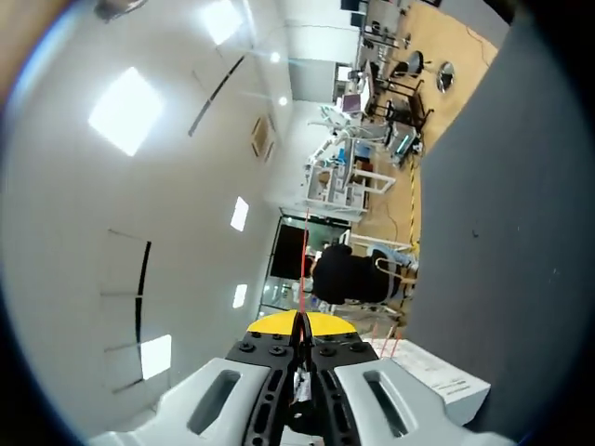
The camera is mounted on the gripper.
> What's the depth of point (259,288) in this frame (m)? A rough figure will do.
around 5.6 m
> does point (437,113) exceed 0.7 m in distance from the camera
yep
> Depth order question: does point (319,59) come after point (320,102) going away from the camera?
nope
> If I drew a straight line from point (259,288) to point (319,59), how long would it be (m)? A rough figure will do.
around 6.7 m
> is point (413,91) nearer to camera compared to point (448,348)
nope
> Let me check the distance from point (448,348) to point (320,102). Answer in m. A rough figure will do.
around 6.3 m
